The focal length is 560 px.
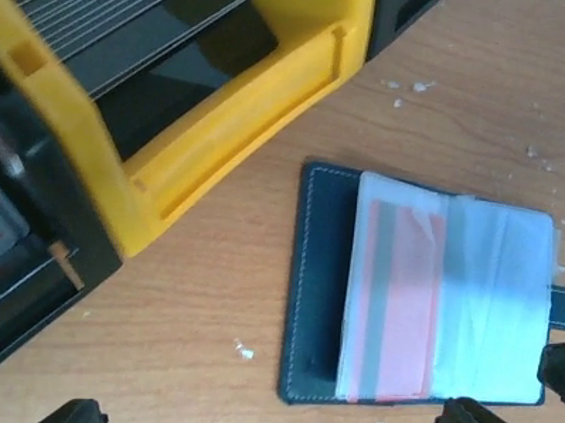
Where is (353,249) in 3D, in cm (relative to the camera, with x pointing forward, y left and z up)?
(23.1, -2.9, -1.6)

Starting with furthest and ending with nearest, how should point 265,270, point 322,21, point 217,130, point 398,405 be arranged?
point 398,405
point 265,270
point 322,21
point 217,130

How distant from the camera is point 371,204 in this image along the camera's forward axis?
23.6 cm

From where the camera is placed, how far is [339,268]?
0.798 ft

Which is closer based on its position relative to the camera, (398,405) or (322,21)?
(322,21)

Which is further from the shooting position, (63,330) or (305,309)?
(305,309)

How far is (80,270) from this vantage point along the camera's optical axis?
0.160 meters

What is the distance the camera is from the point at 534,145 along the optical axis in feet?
1.027

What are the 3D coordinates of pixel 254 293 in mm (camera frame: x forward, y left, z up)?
(230, 12, -34)

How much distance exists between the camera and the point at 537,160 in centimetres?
31.3

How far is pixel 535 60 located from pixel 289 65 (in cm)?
19.1

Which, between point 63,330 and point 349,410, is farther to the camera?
point 349,410

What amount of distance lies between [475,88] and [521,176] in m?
0.055

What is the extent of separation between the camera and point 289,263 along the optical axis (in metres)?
0.238

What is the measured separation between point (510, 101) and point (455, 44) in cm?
4.6

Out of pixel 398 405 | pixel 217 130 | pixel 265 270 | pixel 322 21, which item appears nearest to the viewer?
pixel 217 130

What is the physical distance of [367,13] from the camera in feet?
0.664

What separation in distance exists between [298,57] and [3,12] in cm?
10.0

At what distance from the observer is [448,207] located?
0.267m

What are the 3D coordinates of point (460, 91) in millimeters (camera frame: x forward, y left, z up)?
(291, -92, 62)

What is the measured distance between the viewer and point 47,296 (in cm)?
15.7

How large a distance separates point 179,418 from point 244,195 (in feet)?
0.303

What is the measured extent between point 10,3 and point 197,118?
6.8cm
